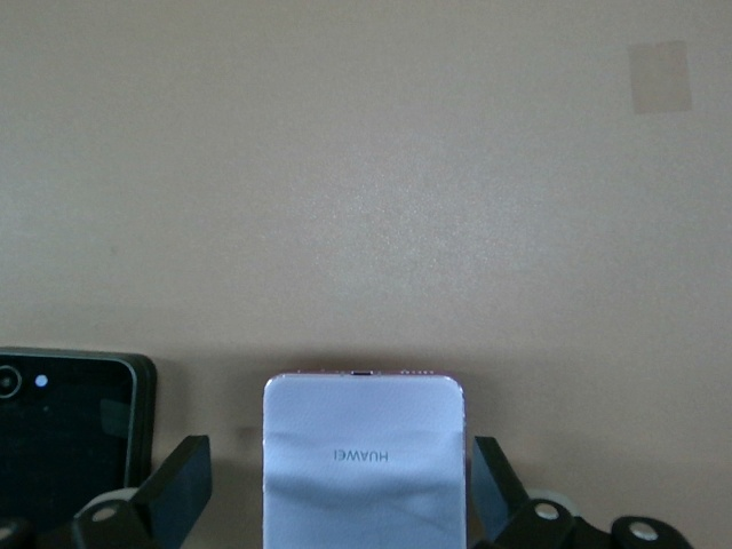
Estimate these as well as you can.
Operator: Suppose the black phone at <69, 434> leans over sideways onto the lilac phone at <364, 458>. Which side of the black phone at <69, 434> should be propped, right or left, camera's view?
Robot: right
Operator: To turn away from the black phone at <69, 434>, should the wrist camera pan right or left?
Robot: right
